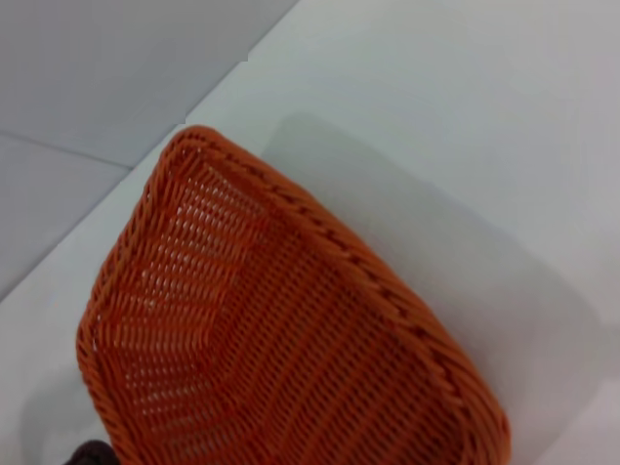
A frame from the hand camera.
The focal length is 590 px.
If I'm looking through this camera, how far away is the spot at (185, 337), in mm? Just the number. 492
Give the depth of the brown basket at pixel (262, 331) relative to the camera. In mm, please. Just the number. 453
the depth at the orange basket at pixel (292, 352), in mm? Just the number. 431
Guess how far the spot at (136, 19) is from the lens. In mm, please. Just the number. 484
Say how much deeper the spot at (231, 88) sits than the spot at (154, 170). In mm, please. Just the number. 136
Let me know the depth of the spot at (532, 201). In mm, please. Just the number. 333
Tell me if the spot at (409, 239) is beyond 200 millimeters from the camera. yes
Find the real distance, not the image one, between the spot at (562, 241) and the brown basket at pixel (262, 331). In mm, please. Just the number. 230
